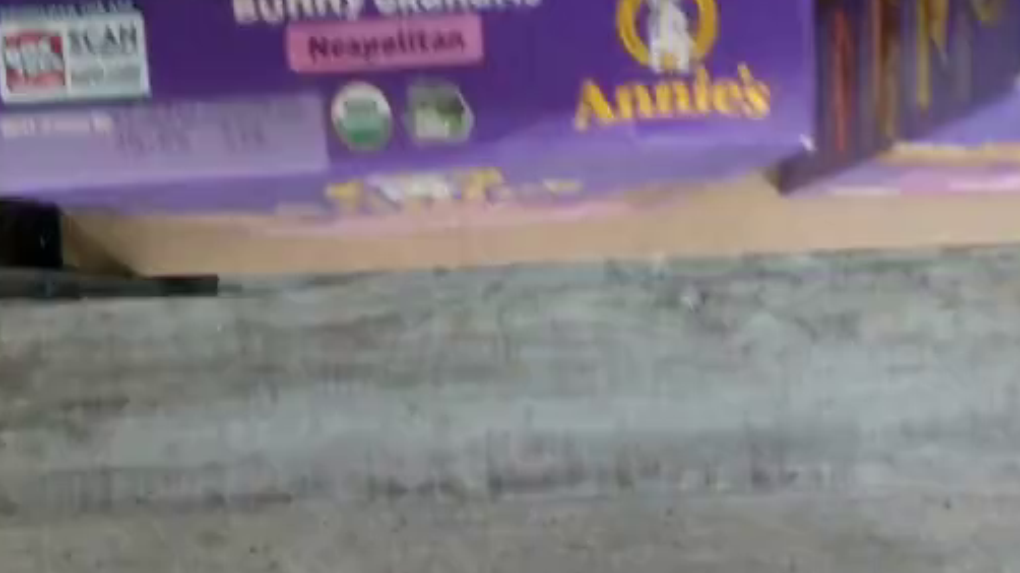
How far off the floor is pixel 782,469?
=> It's 0 millimeters up.
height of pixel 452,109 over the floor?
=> It's 273 millimeters up.
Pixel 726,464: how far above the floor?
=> Its height is 0 millimeters.
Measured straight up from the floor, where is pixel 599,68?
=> It's 274 millimeters up.
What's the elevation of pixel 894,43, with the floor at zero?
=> It's 194 millimeters up.
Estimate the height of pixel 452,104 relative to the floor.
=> It's 274 millimeters up.
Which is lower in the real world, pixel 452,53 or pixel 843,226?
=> It's pixel 843,226.
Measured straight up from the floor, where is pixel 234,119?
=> Its height is 274 millimeters.
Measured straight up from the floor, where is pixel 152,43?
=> It's 275 millimeters up.
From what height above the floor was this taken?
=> It's 473 millimeters up.
